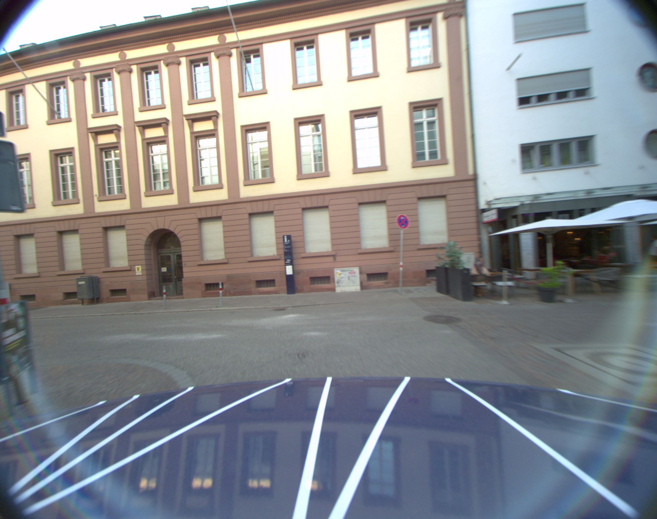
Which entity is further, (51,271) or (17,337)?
(51,271)

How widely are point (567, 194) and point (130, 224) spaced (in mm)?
20687

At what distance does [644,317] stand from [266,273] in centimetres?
1195

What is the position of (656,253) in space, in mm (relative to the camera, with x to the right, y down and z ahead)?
(13910, -375, 9817)

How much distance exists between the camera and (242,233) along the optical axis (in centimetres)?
1139

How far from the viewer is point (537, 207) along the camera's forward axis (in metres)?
10.0

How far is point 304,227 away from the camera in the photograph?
11.3 meters

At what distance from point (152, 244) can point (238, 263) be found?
16.9 feet

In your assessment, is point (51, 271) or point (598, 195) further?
point (51, 271)

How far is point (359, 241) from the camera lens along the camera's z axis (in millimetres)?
10788

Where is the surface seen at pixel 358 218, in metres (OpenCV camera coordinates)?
(1.35, -2.07, 10.99)

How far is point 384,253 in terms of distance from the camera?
10651mm

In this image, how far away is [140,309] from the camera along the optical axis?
415 inches

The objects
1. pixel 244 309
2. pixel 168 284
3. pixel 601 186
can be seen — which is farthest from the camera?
pixel 168 284

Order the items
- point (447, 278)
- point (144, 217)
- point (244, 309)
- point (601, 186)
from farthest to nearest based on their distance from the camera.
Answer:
1. point (144, 217)
2. point (601, 186)
3. point (244, 309)
4. point (447, 278)

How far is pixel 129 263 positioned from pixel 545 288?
17.6 meters

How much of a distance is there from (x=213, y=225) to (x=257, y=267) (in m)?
3.27

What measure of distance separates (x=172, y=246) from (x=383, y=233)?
1264 centimetres

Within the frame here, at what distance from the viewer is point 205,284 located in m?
11.6

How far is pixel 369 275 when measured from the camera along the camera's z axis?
1075 centimetres

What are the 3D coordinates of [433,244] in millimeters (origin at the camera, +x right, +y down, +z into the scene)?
(4797, -834, 10680)

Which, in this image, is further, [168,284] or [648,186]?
[168,284]

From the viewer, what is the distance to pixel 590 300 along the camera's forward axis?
6.82m
